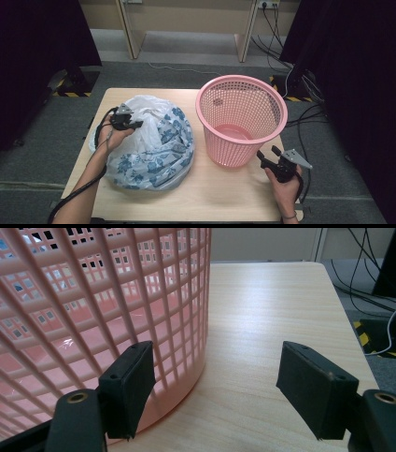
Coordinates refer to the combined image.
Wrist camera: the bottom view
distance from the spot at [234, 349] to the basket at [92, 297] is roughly 163 mm
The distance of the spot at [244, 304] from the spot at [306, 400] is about 233 mm.
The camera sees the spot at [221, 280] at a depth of 377 mm.
